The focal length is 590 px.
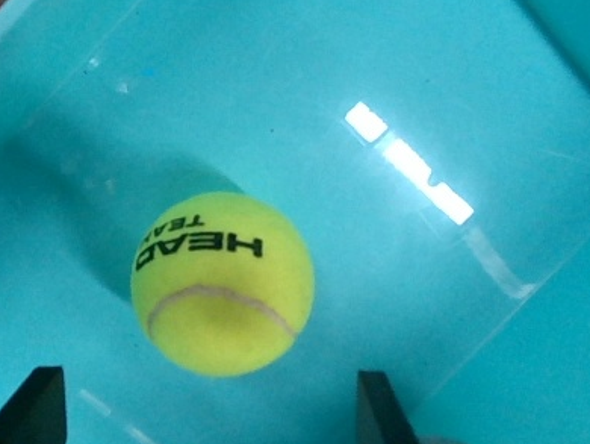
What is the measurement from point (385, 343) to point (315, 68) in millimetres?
129

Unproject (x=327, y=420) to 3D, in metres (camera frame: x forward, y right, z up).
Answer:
(0.282, 0.015, -0.092)

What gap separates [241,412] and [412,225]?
0.376 feet

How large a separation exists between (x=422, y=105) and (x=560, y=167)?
0.244 ft

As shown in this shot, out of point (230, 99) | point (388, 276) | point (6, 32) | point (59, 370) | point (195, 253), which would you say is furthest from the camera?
point (388, 276)

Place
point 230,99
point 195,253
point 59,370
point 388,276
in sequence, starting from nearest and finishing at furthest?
1. point 59,370
2. point 195,253
3. point 230,99
4. point 388,276

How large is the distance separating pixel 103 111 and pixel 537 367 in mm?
210

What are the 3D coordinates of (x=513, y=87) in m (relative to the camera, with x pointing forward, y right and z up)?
(0.258, 0.095, 0.059)

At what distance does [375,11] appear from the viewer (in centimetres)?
23.6

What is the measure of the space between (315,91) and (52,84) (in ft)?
0.34

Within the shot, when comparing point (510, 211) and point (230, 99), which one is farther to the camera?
point (510, 211)

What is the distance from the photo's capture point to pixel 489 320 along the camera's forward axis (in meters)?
0.29

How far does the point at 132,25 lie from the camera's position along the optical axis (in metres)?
0.22

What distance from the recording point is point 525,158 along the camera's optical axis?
0.27m

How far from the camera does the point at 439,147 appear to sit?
0.847 ft

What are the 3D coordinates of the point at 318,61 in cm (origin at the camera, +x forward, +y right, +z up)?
(23.6, 0.9, 6.6)

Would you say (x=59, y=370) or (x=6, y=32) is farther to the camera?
(x=59, y=370)

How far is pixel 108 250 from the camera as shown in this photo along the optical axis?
23.7 centimetres

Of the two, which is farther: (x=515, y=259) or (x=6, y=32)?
(x=515, y=259)

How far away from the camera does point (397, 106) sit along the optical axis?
249mm

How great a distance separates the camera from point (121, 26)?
215mm

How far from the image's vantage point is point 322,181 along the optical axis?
0.821 ft

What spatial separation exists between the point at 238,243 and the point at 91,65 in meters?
0.09
